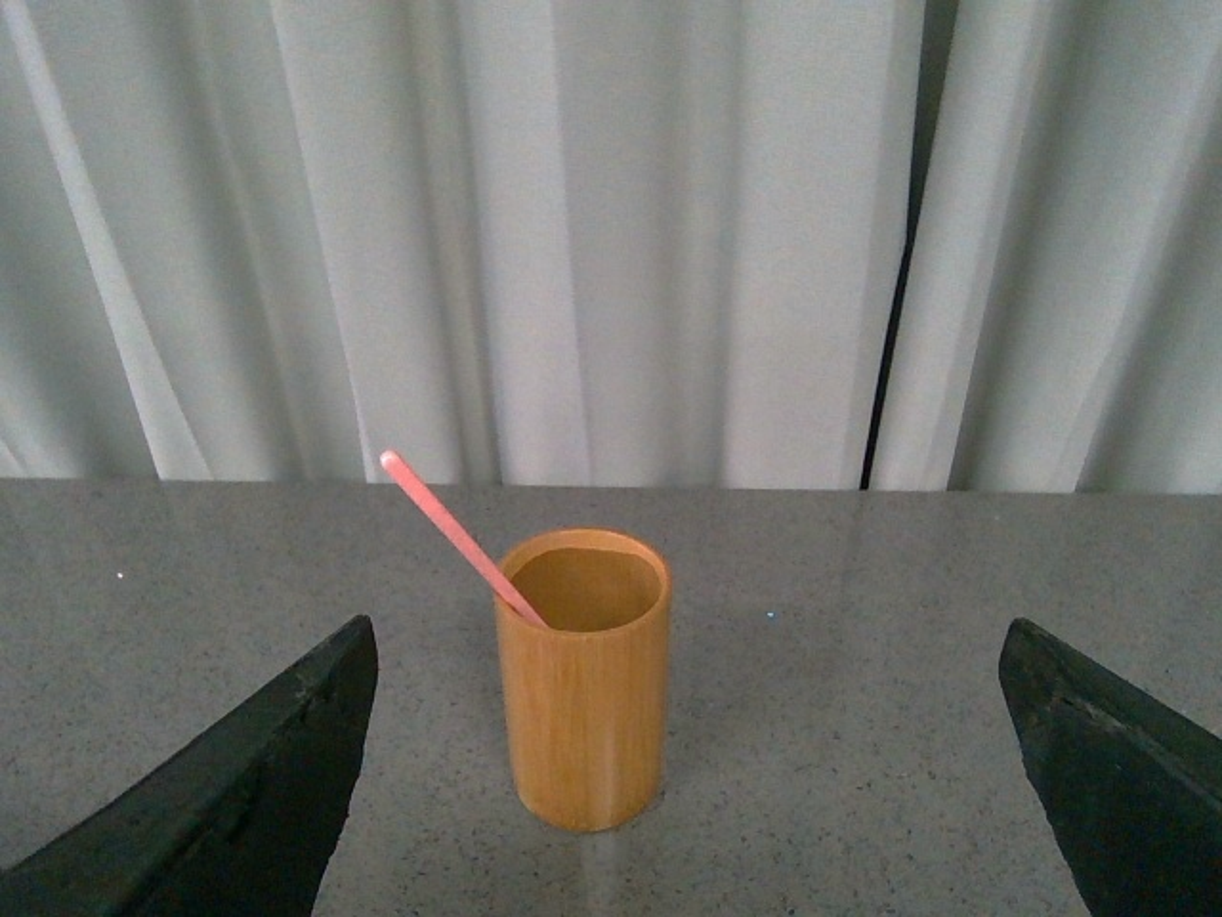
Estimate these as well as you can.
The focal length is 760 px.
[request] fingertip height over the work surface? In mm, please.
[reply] The tips are 273 mm up.
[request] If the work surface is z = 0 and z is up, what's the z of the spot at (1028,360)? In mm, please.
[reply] Its height is 113 mm.
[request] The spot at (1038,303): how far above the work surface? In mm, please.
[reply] Its height is 159 mm.
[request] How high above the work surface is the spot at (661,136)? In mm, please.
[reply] It's 280 mm up.
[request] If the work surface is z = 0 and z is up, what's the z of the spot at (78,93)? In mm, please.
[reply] Its height is 314 mm.
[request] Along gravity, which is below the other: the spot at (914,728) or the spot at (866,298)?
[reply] The spot at (914,728) is lower.
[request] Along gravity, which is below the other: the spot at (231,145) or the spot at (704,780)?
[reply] It's the spot at (704,780).
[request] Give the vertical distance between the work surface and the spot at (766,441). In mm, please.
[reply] It's 44 mm up.
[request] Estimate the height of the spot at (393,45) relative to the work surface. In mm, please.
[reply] It's 338 mm up.
